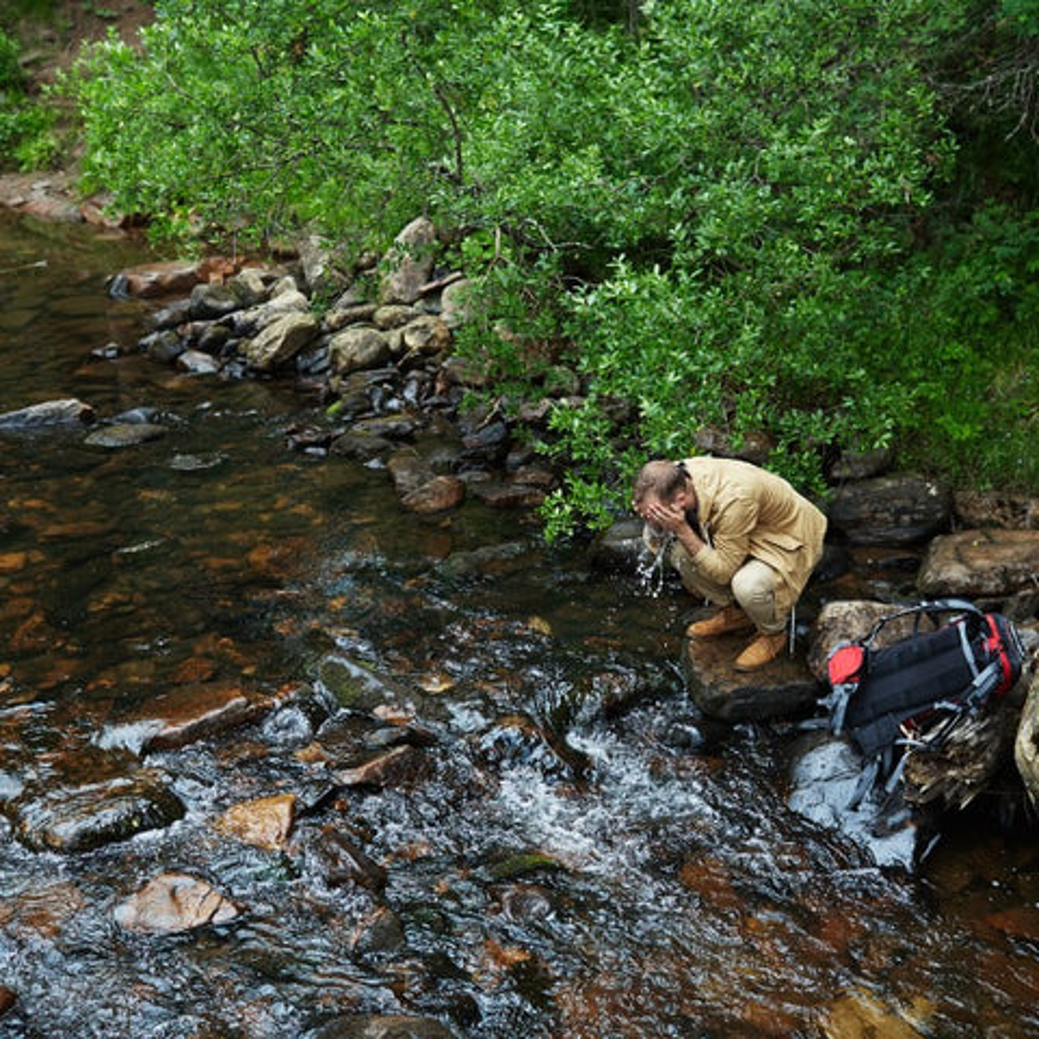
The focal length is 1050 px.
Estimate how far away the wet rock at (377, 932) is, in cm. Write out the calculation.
Endpoints: (351, 939), (404, 939)
Physical size ≈ 23.7 cm
Apparent size = 404 - 351 = 53 px
Depth = focal length · physical size / apparent size = 1050 · 23.7 / 53 = 469.5 cm
